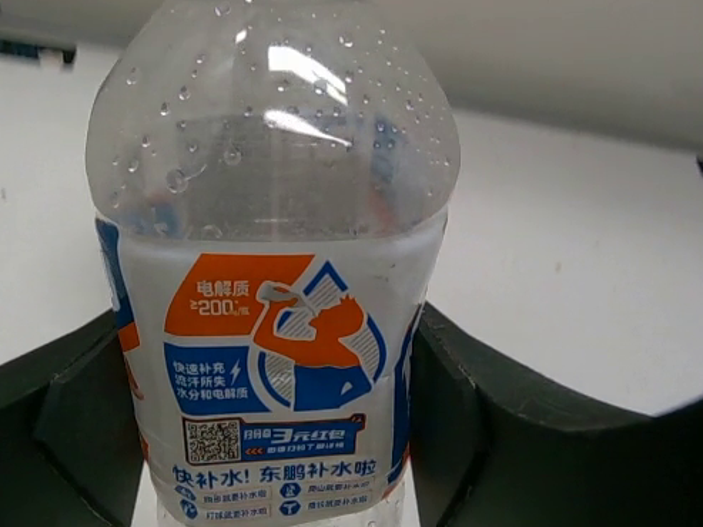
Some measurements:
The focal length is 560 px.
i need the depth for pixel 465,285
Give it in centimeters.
63.8
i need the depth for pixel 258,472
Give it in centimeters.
11.1
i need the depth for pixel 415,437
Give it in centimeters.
12.5
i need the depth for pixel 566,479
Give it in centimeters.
5.6
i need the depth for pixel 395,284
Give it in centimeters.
10.2
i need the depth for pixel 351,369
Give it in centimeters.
10.6
